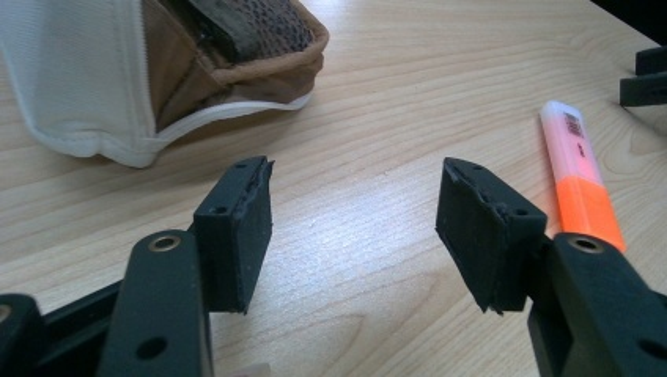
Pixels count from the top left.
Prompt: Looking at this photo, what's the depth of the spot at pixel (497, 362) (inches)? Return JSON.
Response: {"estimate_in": 5.1}

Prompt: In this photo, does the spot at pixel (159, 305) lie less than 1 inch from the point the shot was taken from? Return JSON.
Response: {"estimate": false}

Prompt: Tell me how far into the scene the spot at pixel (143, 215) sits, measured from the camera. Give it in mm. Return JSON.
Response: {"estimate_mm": 130}

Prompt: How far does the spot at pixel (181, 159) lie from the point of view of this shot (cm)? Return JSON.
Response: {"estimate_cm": 14.8}

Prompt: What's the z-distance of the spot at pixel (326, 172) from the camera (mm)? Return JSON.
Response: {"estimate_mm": 165}

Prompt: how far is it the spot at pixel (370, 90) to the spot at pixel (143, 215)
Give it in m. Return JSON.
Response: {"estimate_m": 0.146}

